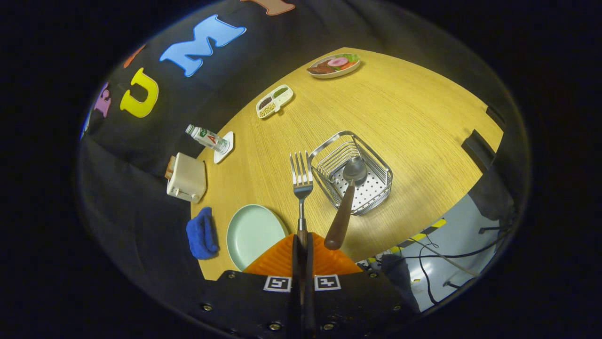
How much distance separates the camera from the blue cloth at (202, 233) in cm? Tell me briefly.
Approximately 39.6 centimeters.
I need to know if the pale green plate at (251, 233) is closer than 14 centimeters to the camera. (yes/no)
No
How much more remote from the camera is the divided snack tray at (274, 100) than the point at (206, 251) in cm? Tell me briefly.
Around 18.1 centimeters, I think.
